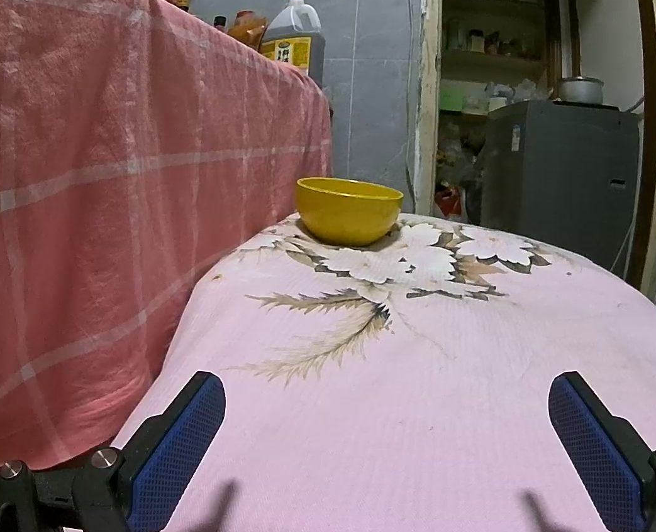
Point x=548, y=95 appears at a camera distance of 178.8 cm.
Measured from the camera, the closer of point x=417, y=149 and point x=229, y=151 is point x=229, y=151.
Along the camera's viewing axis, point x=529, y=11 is 165.3 cm out.
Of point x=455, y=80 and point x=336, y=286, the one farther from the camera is point x=455, y=80.
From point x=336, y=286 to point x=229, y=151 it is 18.6 cm.
